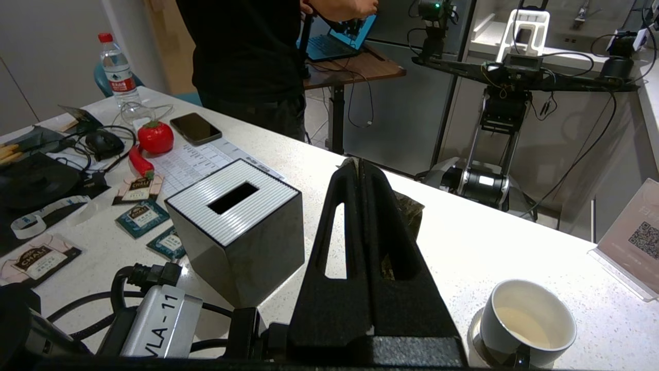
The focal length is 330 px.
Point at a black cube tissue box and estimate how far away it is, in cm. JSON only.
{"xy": [237, 230], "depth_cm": 40.8}
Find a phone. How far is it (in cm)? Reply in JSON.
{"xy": [195, 128], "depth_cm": 91.2}
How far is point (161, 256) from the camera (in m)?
0.575
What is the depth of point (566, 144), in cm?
151.4
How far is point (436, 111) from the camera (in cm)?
168.1
